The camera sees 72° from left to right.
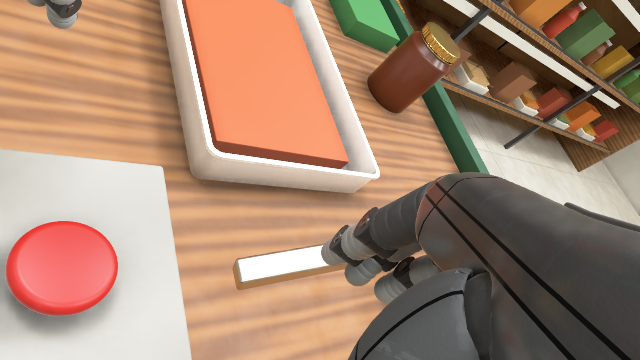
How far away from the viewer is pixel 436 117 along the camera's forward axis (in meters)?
0.975

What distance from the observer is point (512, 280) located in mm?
67

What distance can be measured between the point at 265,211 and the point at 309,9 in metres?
0.420

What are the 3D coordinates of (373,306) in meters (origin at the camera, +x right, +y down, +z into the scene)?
(0.067, 0.159, 0.551)

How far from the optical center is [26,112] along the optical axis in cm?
40.6

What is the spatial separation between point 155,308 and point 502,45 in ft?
12.973

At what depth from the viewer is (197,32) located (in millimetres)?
572

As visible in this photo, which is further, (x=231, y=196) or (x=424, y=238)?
(x=231, y=196)

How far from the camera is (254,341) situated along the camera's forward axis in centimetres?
42.5

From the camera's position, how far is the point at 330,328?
49.1 cm

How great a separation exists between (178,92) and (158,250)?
36.4 cm

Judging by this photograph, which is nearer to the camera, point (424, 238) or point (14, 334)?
point (424, 238)

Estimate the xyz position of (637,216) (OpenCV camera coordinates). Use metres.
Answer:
(3.722, 0.428, 5.123)

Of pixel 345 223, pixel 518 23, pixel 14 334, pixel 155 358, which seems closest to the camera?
pixel 14 334

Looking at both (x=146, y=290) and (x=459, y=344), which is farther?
(x=146, y=290)

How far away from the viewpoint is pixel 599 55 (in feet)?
9.075

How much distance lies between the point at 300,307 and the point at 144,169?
306 millimetres

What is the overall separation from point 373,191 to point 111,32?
0.419 metres

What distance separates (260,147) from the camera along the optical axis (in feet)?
1.740

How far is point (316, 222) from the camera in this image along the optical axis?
0.568 metres

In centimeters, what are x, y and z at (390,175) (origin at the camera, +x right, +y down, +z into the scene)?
(12.0, -0.8, 74.2)

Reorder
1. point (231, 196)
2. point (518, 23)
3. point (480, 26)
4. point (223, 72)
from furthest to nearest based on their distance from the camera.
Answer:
point (480, 26) → point (518, 23) → point (223, 72) → point (231, 196)

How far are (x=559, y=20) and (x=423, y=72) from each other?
6.766 feet
